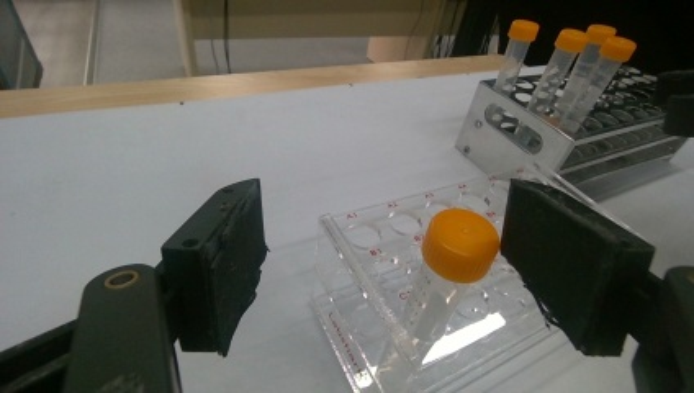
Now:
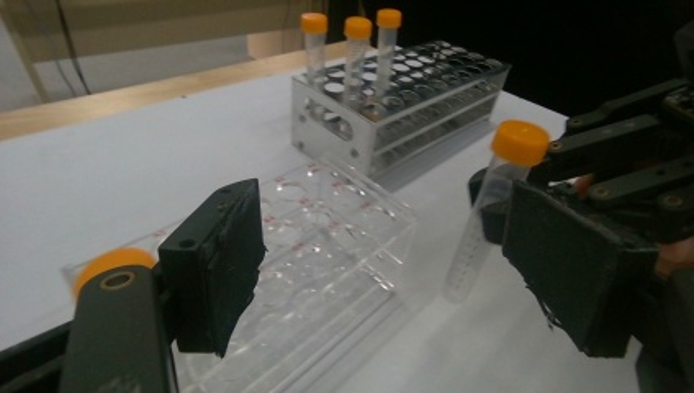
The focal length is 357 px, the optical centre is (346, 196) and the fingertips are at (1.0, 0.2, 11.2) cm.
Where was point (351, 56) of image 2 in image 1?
[553, 68]
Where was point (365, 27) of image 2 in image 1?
[582, 40]
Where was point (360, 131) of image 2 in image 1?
[553, 146]
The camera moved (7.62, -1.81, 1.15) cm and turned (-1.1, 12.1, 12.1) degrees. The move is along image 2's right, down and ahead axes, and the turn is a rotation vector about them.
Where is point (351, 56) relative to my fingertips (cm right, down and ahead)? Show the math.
Match in image 1: (553, 68)
Lens distortion: small
With the camera's turn undone = (553, 68) rotated by (1.1, -12.1, -12.1) degrees = (435, 41)
Disparity in x = 435 - 351 = 84 px
Pixels from centre = 435 - 346 = 89 px
Depth = (focal length * move right - pixels from centre * move ahead) / disparity = (357 * 7.62 - 89 * 1.15) / 84 = (2720.34 - 102.35) / 84 = 2617.99 / 84 = 31.2 cm
Right of the camera = (x - centre x) * depth / focal length = (351 - 346) * 31.2 / 357 = 0.4 cm
Down from the camera = (y - centre y) * depth / focal length = (56 - 196) * 31.2 / 357 = -12.2 cm
Offset = (right, down, depth) - fingertips = (0.4, -12.2, 31.2) - (1.0, 0.2, 11.2) = (-0.6, -12.4, 20.0) cm
Would the fingertips close on that exact spot? no
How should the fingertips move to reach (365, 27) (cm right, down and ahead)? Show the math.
Match in image 1: (582, 40)
Lens distortion: small
With the camera's turn undone = (582, 40) rotated by (1.1, -12.1, -12.1) degrees = (454, 13)
Disparity in x = 454 - 365 = 89 px
Pixels from centre = 454 - 346 = 108 px
Depth = (focal length * move right - pixels from centre * move ahead) / disparity = (357 * 7.62 - 108 * 1.15) / 89 = (2720.34 - 124.2) / 89 = 2596.14 / 89 = 29.2 cm
Right of the camera ~ 1.6 cm
Down from the camera ~ -14.0 cm
Offset = (right, down, depth) - fingertips = (1.6, -14.0, 29.2) - (1.0, 0.2, 11.2) = (0.6, -14.2, 18.0) cm
Would the fingertips close on that exact spot? no
